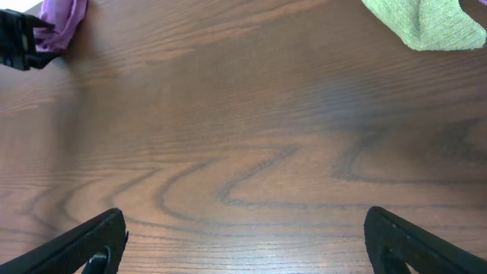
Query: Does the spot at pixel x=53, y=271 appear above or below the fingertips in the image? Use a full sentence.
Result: The spot at pixel x=53, y=271 appears below the fingertips in the image.
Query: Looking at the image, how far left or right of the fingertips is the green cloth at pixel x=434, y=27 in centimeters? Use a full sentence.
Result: The left/right displacement of the green cloth relative to the tool tip is 17.8 centimeters to the right.
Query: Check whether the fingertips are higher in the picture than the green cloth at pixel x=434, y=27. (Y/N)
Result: N.
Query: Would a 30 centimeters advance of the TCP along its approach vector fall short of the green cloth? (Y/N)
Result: N
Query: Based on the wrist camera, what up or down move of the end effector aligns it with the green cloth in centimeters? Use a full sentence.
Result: To bring the jaws onto the green cloth vertically in the wrist view, the gripper should travel 6.9 centimeters up.
